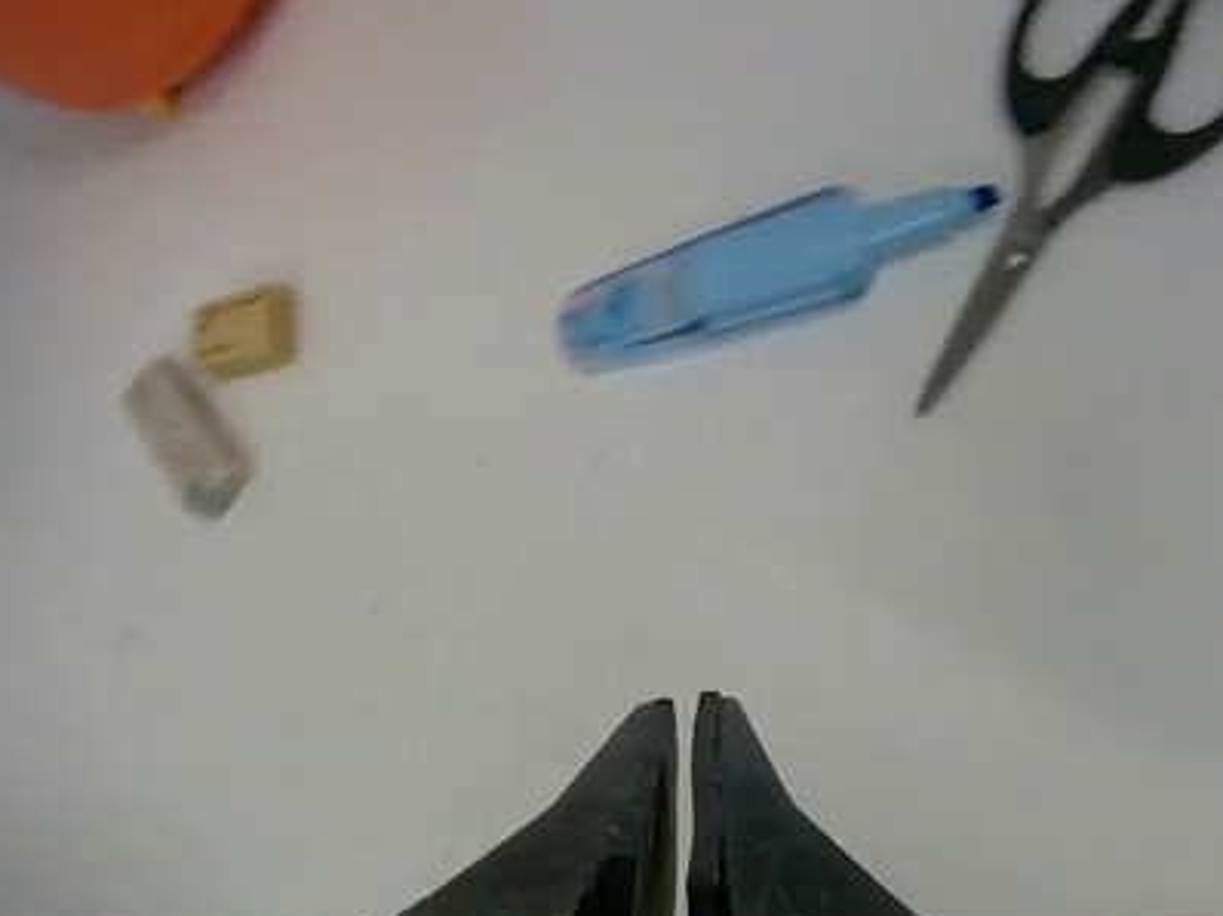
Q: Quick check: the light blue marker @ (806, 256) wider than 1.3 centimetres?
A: Yep.
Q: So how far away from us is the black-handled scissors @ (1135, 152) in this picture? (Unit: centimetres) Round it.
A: Its depth is about 26 centimetres.
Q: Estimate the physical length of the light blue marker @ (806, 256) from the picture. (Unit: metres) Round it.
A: I'd guess 0.12 metres.
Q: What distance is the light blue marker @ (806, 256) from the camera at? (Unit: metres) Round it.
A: It's roughly 0.29 metres from the lens.
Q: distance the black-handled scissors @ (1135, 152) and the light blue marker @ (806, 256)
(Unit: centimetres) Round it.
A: About 8 centimetres, straight-line.
